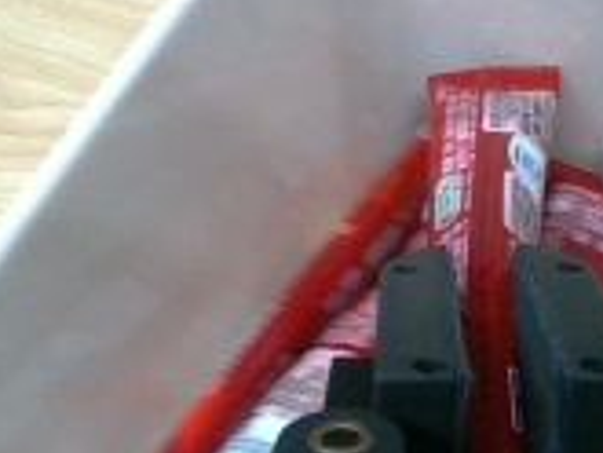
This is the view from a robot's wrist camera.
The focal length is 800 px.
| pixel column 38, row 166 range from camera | 29.2 centimetres. |
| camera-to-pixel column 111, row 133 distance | 11.1 centimetres. |
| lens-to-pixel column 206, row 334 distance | 13.8 centimetres. |
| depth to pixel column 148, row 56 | 11.3 centimetres. |
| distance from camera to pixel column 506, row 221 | 11.8 centimetres. |
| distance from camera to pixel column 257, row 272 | 14.6 centimetres. |
